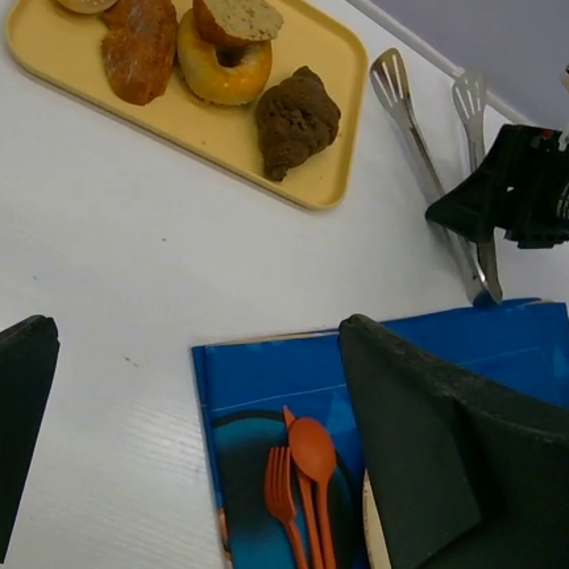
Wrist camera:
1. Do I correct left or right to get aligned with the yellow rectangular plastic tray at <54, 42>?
left
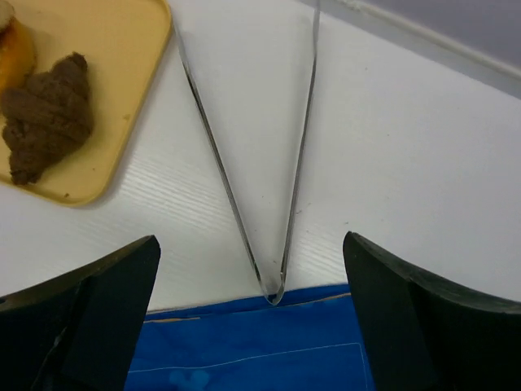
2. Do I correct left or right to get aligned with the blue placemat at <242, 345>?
left
